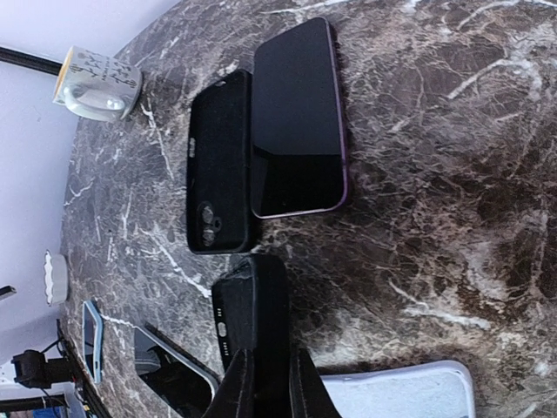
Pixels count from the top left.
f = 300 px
Q: To back away from the mug, should the gripper move toward the left or right side of the image?
A: right
Q: From the wrist camera's view, which side of the mug faces toward the gripper: right or left?
A: right
